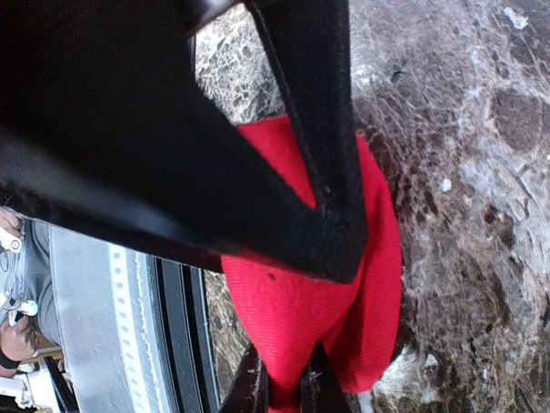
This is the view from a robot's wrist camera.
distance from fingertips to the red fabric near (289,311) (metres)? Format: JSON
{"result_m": 0.020}
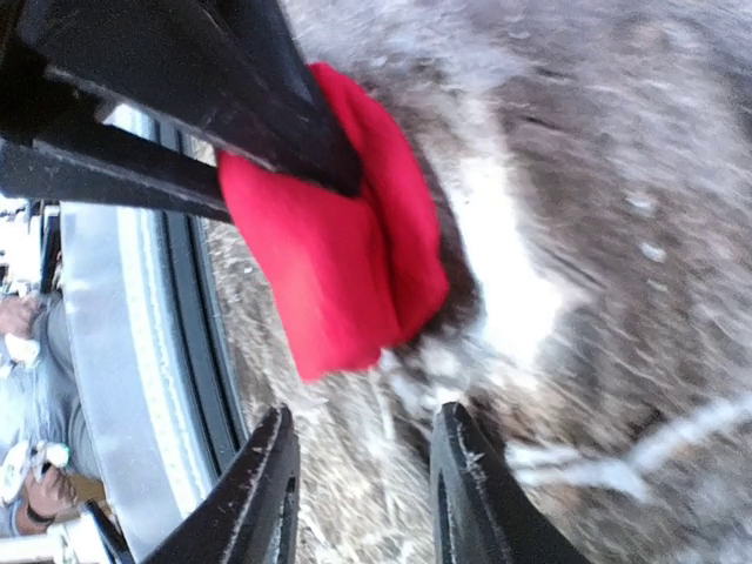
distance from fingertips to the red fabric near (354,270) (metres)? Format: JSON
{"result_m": 0.033}
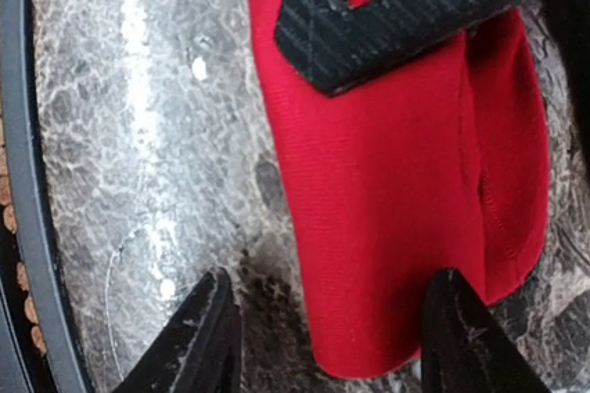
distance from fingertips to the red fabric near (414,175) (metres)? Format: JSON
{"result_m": 0.026}
